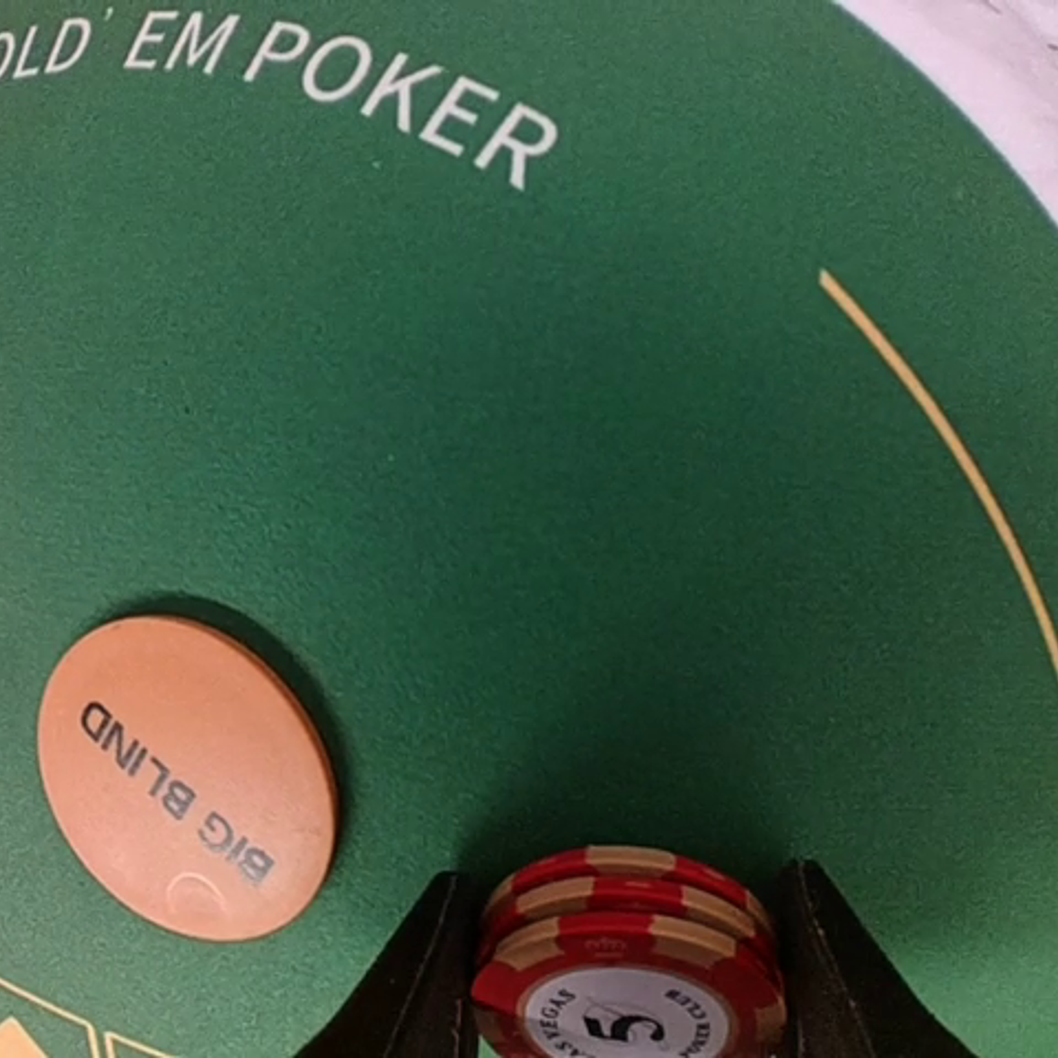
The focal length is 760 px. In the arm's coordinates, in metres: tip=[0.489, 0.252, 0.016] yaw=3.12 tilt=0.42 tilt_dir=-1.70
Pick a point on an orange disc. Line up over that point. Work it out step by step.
Orange disc: at (186, 770)
Spot straight below the gripper: (625, 909)
Error right in the image ≈ -0.059 m
Error up in the image ≈ 0.020 m
Image right, in the arm's axes = (cos(yaw), sin(yaw)) = (cos(3.12), sin(3.12)) = (-1.000, 0.022)
Image up, in the arm's axes = (-sin(yaw), cos(yaw)) = (-0.022, -1.000)
Move = error right × image right + error up × image up = -0.059 × (-1.000, 0.022) + 0.020 × (-0.022, -1.000) = (0.059, -0.021) m
New position = tip + move = (0.489, 0.252) + (0.059, -0.021) = (0.548, 0.231) m
Distance to move = √(0.059² + (-0.021)²) = 0.063 m
Already lined up (within 0.02 m)? 0.063 ≥ 0.02, so no
